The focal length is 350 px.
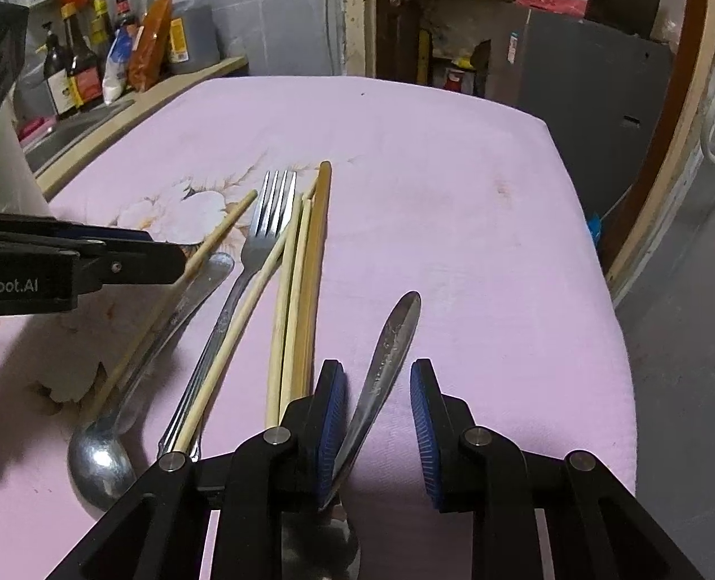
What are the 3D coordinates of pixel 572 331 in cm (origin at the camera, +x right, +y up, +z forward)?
(9.7, -1.9, 13.5)

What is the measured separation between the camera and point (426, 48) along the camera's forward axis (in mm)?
1293

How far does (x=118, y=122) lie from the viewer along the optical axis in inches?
14.78

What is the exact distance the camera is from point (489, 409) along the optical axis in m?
0.12

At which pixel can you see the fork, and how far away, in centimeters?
[271, 211], 20.1 centimeters

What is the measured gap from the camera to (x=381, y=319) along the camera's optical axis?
0.485 ft

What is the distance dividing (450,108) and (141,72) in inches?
22.84

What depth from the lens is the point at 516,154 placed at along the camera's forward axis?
241 millimetres

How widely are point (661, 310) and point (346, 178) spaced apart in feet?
2.90

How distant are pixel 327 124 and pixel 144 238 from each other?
185 mm

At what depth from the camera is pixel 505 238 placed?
0.18 meters

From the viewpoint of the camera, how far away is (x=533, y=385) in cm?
12.1

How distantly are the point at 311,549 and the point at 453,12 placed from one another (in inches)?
77.02

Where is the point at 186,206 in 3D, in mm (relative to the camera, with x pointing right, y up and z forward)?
(-116, 56, 209)

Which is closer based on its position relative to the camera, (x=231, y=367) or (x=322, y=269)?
(x=231, y=367)

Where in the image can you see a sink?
(71,132)

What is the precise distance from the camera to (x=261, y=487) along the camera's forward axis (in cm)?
6.2

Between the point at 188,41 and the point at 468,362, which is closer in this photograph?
the point at 468,362
